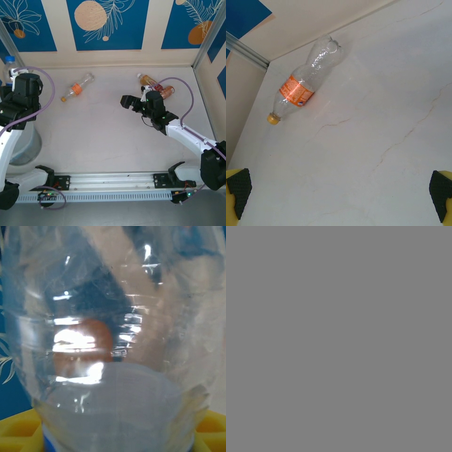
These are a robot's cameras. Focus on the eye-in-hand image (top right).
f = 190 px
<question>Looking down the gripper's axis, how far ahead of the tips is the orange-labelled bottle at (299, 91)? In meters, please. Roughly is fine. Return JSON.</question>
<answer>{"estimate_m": 0.33}</answer>
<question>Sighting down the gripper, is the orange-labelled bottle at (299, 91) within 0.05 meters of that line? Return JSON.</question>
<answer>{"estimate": false}</answer>
